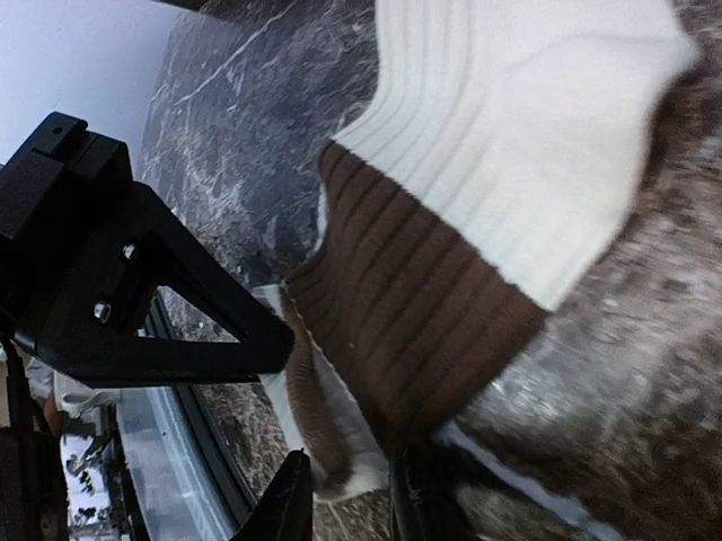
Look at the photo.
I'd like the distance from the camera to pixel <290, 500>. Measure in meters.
0.068 meters

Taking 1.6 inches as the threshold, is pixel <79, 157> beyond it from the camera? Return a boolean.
true

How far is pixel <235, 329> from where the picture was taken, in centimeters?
13.5 centimeters

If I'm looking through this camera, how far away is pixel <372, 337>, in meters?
0.103 meters

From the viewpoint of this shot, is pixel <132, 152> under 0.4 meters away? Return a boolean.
false

